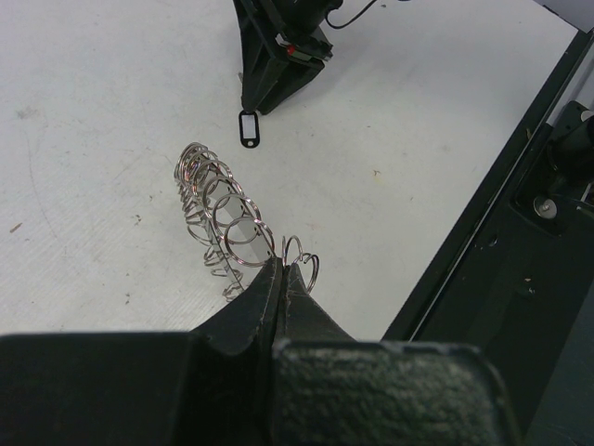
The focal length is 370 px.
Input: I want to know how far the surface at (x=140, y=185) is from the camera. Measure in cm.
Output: 37.8
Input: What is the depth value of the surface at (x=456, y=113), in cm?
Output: 46.4
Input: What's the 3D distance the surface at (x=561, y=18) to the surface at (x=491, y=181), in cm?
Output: 36.1
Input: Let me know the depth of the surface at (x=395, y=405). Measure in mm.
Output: 30
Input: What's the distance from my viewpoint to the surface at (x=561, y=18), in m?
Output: 0.578
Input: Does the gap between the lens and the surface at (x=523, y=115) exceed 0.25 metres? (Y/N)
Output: Y
